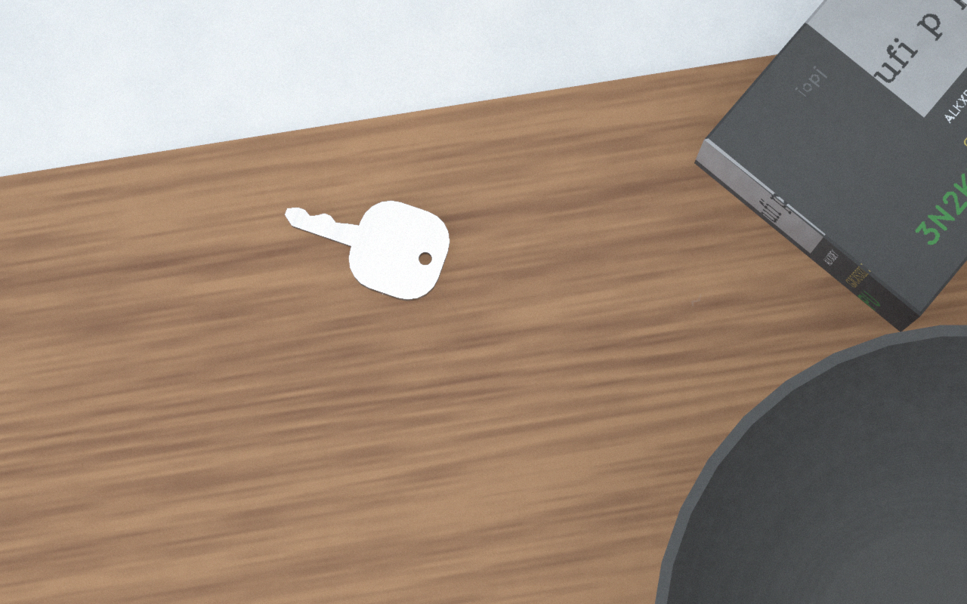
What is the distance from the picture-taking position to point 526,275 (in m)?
0.618

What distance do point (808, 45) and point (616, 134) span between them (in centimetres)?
6.2

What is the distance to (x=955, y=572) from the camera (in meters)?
0.600

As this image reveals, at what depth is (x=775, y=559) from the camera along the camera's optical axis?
593 mm

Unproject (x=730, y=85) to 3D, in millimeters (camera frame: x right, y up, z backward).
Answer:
(72, 63, -628)

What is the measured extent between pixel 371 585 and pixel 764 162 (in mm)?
161

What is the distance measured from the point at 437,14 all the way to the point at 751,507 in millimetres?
173

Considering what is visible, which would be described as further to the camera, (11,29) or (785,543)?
(11,29)

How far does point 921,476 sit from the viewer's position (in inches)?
23.59

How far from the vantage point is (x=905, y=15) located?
1.971 ft

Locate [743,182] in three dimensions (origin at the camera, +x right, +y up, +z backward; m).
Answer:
(0.073, 0.034, -0.603)

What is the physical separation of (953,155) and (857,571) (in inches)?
4.67

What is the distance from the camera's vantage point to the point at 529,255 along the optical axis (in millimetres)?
619

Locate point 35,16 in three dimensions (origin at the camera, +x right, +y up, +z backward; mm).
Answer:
(-132, 84, -633)

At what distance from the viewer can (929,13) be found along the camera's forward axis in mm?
601

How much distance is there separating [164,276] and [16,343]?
1.82 inches

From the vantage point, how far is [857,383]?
0.570m

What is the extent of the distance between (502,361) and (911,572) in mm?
129

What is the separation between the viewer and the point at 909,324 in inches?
23.67
